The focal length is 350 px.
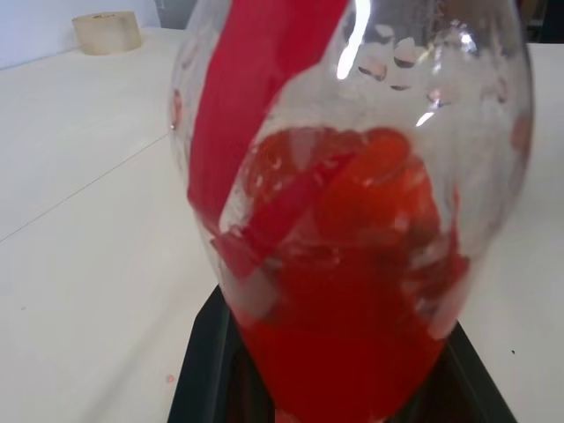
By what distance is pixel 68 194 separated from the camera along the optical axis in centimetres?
24.3

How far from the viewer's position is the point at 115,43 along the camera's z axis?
57.0 cm

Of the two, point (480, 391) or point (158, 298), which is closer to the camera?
point (480, 391)

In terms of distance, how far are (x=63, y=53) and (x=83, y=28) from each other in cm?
5.9

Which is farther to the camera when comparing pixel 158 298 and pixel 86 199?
pixel 86 199

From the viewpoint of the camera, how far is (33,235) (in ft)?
0.684

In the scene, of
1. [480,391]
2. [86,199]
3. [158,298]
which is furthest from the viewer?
[86,199]

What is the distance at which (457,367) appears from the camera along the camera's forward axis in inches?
2.47

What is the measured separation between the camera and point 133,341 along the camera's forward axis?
15.0 centimetres

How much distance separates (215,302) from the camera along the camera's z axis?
0.072 meters

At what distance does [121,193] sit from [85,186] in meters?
0.033

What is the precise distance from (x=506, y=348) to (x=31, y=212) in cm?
27.7

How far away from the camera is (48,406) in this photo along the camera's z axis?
13.0cm

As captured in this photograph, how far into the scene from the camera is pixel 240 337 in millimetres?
65

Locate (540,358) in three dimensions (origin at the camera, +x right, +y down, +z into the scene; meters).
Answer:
(0.103, 0.057, 0.136)

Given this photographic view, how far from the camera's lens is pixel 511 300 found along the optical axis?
157 millimetres

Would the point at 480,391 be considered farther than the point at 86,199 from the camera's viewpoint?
No

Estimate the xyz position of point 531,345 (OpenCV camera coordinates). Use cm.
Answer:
(10.2, 5.4, 14.1)

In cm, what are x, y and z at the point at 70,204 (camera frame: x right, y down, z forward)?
(-14.3, -0.7, 23.3)

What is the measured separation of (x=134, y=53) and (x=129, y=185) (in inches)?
16.50

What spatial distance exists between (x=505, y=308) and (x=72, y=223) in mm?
242

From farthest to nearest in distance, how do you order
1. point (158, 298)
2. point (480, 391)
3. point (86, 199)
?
point (86, 199), point (158, 298), point (480, 391)

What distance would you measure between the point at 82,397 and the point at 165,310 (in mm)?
45
